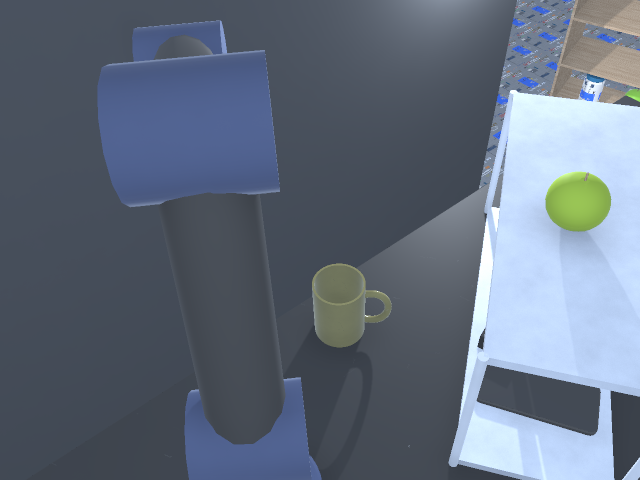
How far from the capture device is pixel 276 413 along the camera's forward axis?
0.565 meters

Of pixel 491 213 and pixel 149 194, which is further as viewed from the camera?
pixel 491 213

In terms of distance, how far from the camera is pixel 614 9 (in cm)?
200.6

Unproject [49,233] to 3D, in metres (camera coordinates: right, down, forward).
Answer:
(-0.418, -0.010, 0.958)

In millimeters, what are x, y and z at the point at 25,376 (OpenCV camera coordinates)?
(-521, 241, 1095)

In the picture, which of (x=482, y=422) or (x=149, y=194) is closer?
(x=149, y=194)

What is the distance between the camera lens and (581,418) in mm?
770

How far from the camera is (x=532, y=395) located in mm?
794

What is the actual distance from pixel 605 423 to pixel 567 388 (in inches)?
2.31

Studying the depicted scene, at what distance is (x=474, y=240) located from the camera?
101.1cm

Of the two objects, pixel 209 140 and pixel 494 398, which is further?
pixel 494 398

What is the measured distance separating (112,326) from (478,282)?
0.676 metres

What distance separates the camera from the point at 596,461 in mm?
741

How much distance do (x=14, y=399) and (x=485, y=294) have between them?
841 mm

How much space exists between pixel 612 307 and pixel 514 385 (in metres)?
0.225

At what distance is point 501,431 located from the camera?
0.771 m

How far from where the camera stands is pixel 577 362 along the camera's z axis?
22.77 inches
